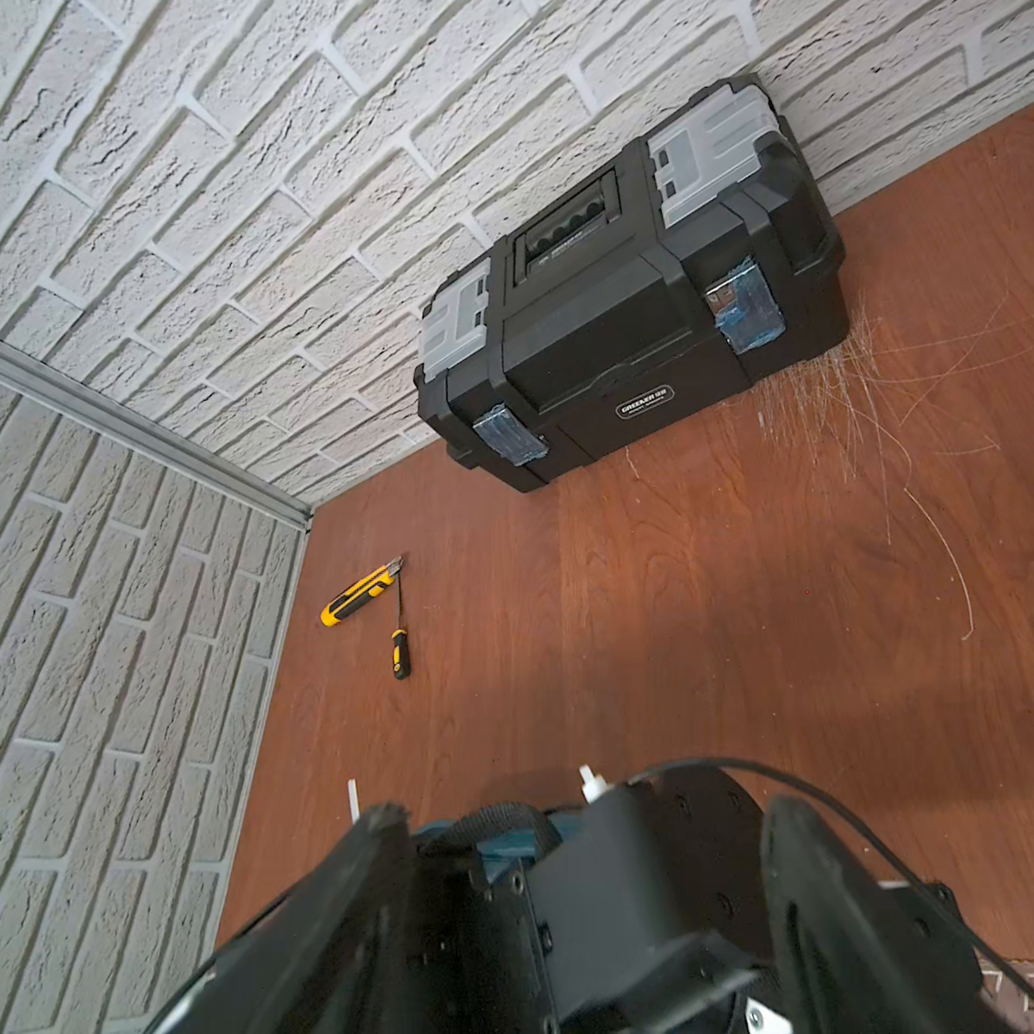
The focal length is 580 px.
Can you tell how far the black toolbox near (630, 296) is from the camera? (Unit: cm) around 47.0 cm
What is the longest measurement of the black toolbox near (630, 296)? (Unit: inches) around 15.3 in
